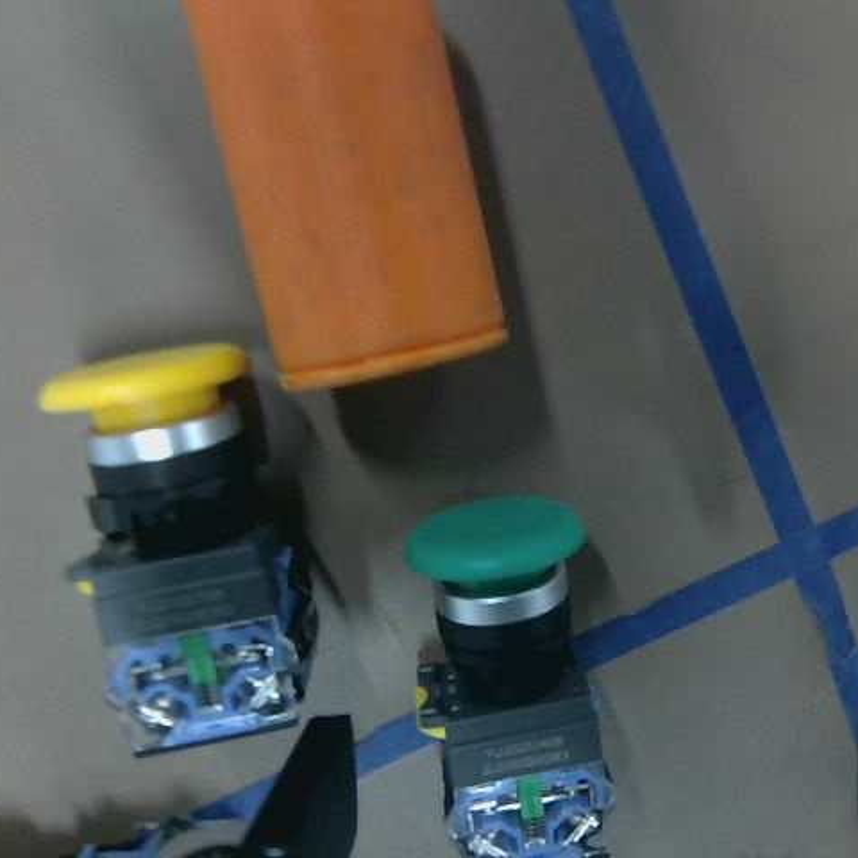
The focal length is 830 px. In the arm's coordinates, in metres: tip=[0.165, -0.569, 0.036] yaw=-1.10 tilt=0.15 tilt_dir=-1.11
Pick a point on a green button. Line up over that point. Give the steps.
Green button: pixel (503, 617)
Spot straight below the gripper: (580, 689)
Gap right in the picture ≈ -0.017 m
Gap up in the picture ≈ 0.018 m
Picture right, in the arm's axes = (cos(yaw), sin(yaw)) = (cos(-1.10), sin(-1.10)) = (0.454, -0.891)
Picture up, in the arm's axes = (-sin(yaw), cos(yaw)) = (0.891, 0.454)
Move = gap right · picture right + gap up · picture up = -0.017 · (0.454, -0.891) + 0.018 · (0.891, 0.454) = (0.008, 0.023) m
New position = tip + move = (0.165, -0.569) + (0.008, 0.023) = (0.173, -0.546) m
Distance to move = √(0.008² + 0.023²) = 0.024 m
Lined up before the move (within 0.02 m)? 0.024 ≥ 0.02, so no
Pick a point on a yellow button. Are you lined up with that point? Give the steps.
Yellow button: pixel (167, 519)
Spot straight below the gripper: (580, 689)
Gap right in the picture ≈ -0.081 m
Gap up in the picture ≈ 0.041 m
Picture right, in the arm's axes = (cos(yaw), sin(yaw)) = (cos(-1.10), sin(-1.10)) = (0.454, -0.891)
Picture up, in the arm's axes = (-sin(yaw), cos(yaw)) = (0.891, 0.454)
Move = gap right · picture right + gap up · picture up = -0.081 · (0.454, -0.891) + 0.041 · (0.891, 0.454) = (0.000, 0.091) m
New position = tip + move = (0.165, -0.569) + (0.000, 0.091) = (0.165, -0.478) m
Distance to move = √(0.000² + 0.091²) = 0.091 m
Lined up (within 0.02 m)? 0.091 ≥ 0.02, so no
